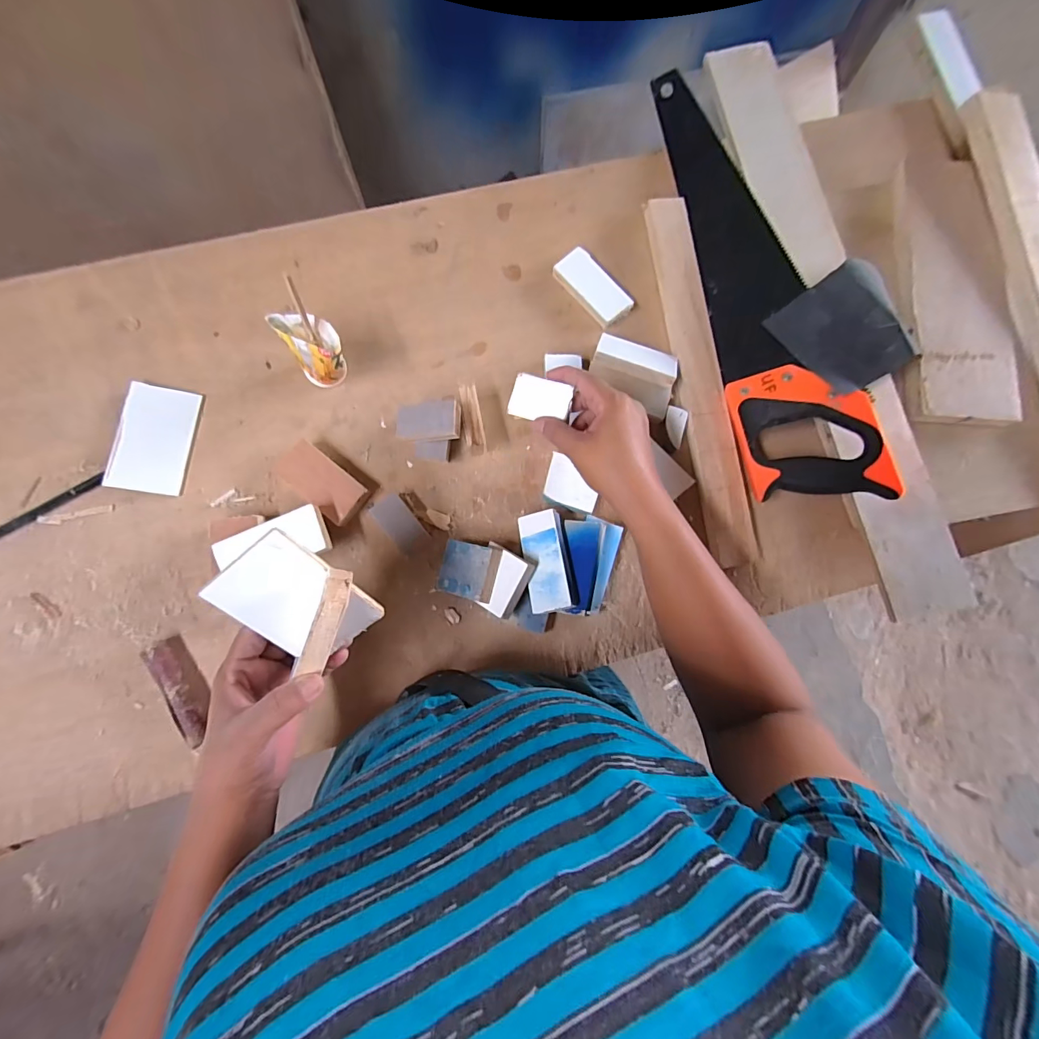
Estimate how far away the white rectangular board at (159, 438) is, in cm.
44.0
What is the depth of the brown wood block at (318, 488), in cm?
44.0
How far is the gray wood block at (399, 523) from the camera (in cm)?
44.5
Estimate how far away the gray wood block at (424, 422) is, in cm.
43.1
